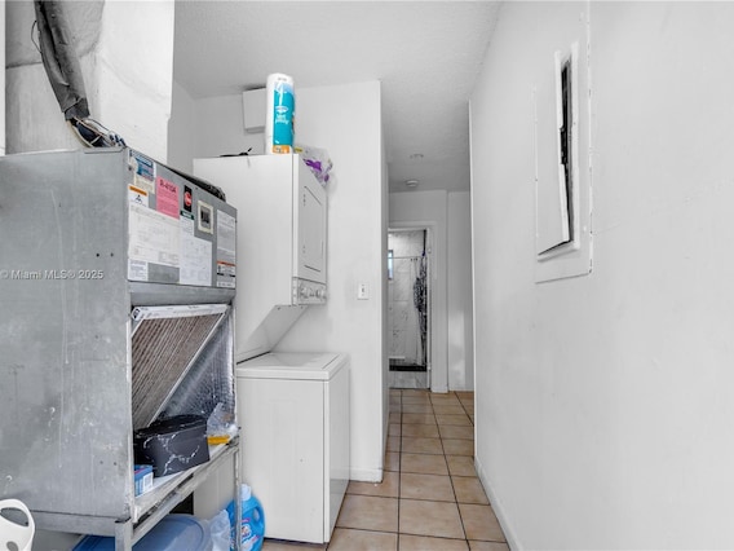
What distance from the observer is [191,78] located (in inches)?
104

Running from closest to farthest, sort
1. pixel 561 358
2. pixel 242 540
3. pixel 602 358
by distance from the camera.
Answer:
1. pixel 602 358
2. pixel 561 358
3. pixel 242 540

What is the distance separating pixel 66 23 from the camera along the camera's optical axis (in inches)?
43.5

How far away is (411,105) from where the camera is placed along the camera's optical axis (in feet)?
10.1

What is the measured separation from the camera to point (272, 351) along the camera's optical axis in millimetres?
2700

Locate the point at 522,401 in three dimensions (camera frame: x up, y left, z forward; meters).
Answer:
(-0.56, -0.69, 1.79)

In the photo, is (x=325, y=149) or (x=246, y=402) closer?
(x=246, y=402)

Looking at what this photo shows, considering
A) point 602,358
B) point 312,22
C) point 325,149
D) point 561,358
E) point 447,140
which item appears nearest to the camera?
point 602,358

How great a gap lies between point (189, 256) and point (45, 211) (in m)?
0.36

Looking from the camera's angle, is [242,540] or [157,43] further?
[242,540]

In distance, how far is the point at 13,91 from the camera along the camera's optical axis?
1.10 metres

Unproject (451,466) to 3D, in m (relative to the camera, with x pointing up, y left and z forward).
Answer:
(-1.39, -0.61, 2.90)

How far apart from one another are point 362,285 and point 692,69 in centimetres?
211

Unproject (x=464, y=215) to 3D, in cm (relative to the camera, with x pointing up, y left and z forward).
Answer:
(82, -132, 543)

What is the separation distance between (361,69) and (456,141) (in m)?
1.48

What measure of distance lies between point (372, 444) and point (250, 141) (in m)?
2.30

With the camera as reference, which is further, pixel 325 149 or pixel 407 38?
pixel 325 149

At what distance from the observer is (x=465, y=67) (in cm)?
258

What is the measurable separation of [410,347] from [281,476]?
4.41 meters

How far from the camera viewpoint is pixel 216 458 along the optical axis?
4.50 feet

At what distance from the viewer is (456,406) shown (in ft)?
15.0

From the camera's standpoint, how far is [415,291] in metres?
6.20

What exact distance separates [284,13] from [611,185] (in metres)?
1.88
